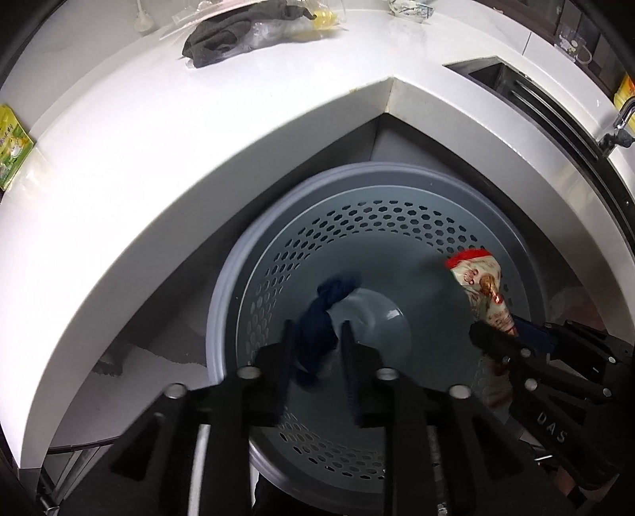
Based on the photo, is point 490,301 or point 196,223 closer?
point 196,223

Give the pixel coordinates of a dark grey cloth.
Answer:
[222, 35]

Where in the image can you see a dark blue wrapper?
(317, 317)

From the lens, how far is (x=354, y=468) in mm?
144

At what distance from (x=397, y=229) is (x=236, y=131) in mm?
188

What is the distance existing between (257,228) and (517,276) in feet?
0.72

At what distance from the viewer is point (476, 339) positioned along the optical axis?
0.425 ft

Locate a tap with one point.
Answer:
(619,123)

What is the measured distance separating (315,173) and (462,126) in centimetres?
12.0

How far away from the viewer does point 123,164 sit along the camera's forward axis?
97 millimetres

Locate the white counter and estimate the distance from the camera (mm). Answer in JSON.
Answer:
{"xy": [158, 139], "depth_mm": 103}

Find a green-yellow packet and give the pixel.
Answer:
(12, 151)

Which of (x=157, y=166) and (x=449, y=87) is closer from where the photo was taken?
(x=157, y=166)

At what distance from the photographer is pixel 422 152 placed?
7.56 inches

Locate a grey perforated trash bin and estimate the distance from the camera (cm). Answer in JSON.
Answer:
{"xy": [436, 186], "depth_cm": 17.7}

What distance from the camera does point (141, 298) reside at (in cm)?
10.0

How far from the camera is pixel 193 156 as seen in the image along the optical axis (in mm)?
95

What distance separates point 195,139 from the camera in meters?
0.10

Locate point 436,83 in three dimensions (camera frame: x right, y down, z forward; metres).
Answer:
(0.094, -0.144, 0.134)

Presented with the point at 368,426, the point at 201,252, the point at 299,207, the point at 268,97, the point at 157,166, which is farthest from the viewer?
the point at 299,207

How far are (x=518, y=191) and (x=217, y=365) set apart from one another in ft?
0.77

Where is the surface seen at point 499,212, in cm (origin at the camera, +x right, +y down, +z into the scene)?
(15.2, -4.5, 15.8)

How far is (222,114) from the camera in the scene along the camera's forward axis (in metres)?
0.11
